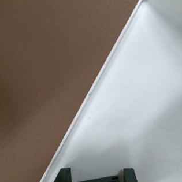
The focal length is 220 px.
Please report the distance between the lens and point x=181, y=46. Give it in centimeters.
Roughly 16.2 centimeters from the viewpoint.
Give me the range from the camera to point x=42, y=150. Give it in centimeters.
Depth: 36.9 centimeters.
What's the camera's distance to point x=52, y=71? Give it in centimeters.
Point x=52, y=71 sits about 36.6 centimeters away.
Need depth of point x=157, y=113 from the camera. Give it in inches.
Approximately 6.6 inches.
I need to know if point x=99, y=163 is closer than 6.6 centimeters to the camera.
Nope
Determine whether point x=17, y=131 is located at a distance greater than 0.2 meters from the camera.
Yep
